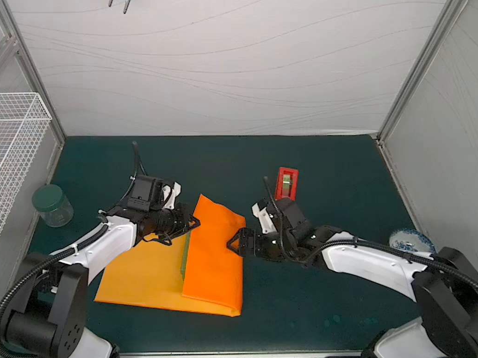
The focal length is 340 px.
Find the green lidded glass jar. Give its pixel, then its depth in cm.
(50, 201), 93.1 cm
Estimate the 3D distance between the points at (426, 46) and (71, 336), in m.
1.147
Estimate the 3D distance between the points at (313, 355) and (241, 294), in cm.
21.2
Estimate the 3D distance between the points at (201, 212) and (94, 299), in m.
0.346
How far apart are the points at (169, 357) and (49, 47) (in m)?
0.910
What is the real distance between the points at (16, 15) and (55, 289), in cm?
79.5
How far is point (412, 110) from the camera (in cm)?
112.8
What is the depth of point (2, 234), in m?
0.631
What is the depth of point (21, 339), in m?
0.447
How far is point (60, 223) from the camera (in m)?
1.013
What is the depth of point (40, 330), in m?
0.444
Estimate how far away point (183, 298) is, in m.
0.769
